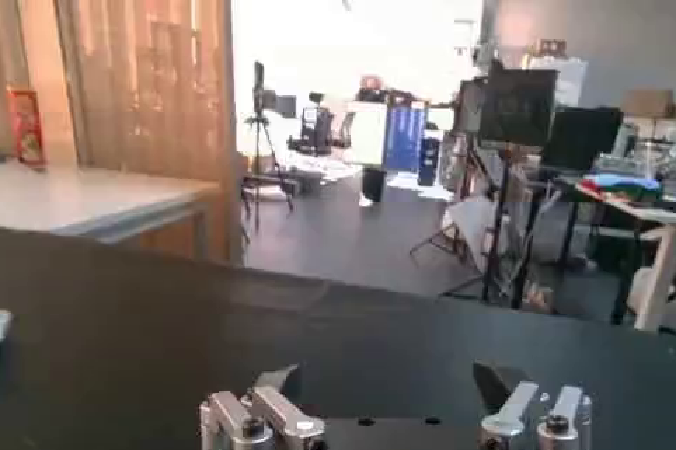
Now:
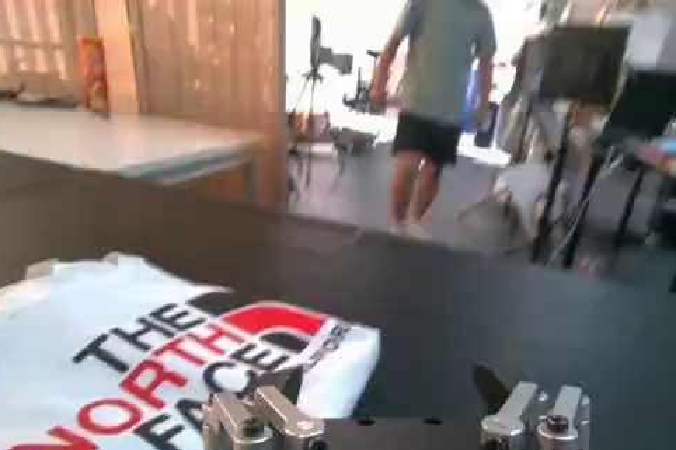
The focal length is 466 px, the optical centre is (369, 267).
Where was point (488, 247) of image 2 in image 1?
[440, 281]
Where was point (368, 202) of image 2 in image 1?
[319, 242]
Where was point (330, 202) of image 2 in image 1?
[281, 245]
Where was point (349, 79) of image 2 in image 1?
[294, 121]
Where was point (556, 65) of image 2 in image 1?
[493, 105]
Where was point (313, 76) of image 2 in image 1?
[257, 119]
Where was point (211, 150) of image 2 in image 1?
[161, 203]
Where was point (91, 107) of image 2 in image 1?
[24, 160]
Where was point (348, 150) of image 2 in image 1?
[296, 190]
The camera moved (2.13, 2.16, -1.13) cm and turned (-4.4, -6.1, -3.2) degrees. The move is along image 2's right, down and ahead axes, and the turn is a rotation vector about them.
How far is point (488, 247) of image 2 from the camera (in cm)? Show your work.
Match in image 1: (440, 281)
Lens distortion: small
Corrected for the turn = (440, 281) rotated by (4.4, 6.1, 3.2) degrees = (492, 251)
Parallax in x = 492 - 488 = 4 px, too small to triangulate
Estimated depth ≈ 307.9 cm
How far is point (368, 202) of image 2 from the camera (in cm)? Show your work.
Match in image 1: (319, 242)
Lens distortion: small
Corrected for the turn = (319, 242) rotated by (4.4, 6.1, 3.2) degrees = (371, 205)
Parallax in x = 371 - 368 = 3 px, too small to triangulate
Estimated depth ≈ 379.3 cm
